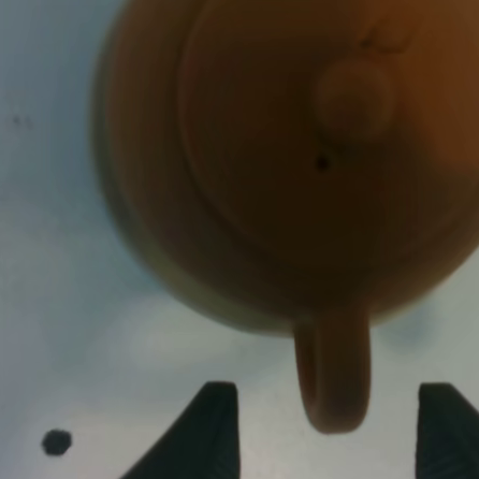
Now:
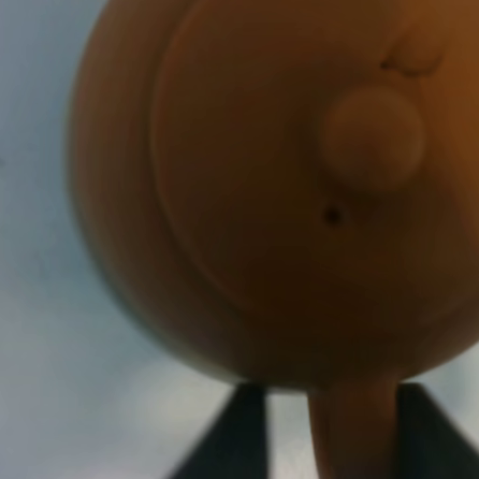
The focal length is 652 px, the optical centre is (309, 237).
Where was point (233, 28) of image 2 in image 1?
[245, 2]
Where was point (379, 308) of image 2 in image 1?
[356, 234]
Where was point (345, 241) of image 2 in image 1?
[330, 176]
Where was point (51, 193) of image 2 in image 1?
[72, 153]
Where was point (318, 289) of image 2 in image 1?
[307, 216]
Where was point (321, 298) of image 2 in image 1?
[310, 223]
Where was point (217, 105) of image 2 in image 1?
[230, 64]
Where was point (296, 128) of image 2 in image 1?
[294, 83]
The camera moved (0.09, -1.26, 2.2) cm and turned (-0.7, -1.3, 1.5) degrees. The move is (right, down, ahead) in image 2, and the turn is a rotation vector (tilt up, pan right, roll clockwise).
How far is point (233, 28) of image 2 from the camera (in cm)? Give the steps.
Same point in image 1: (245, 2)
Lens distortion: small
With the camera's turn undone = (245, 2) rotated by (0.7, 1.3, -1.5) degrees = (253, -5)
Parallax in y = -5 - 28 = -33 px
Pixels from centre = -5 - 237 = -242 px
Depth = (focal length · move down - pixels from centre · move ahead) / parallax = (652 · (-1.26) - (-242) · 2.2) / (-33) = (-821.52 - (-532.4)) / (-33) = -289.12 / (-33) = 8.8 cm
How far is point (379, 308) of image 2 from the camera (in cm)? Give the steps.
Same point in image 1: (356, 234)
Lens distortion: small
With the camera's turn undone = (356, 234) rotated by (0.7, 1.3, -1.5) degrees = (371, 225)
Parallax in y = 225 - 308 = -83 px
Pixels from centre = 225 - 237 = -12 px
Depth = (focal length · move down - pixels from centre · move ahead) / parallax = (652 · (-1.26) - (-12) · 2.2) / (-83) = (-821.52 - (-26.4)) / (-83) = -795.12 / (-83) = 9.6 cm
